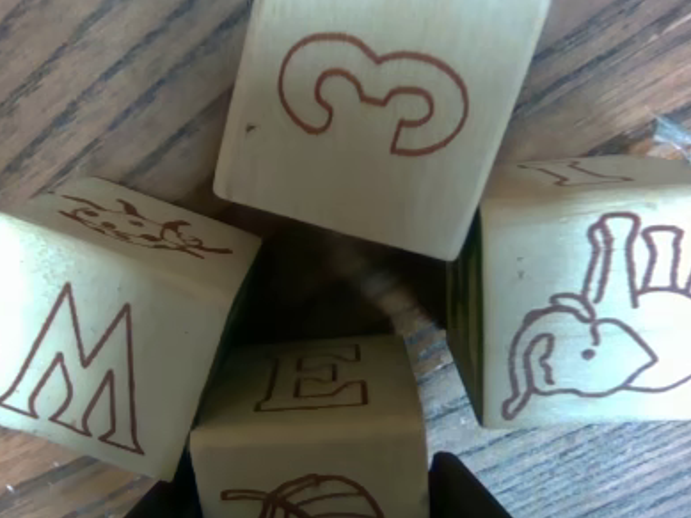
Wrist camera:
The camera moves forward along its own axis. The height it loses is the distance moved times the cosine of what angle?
16°.
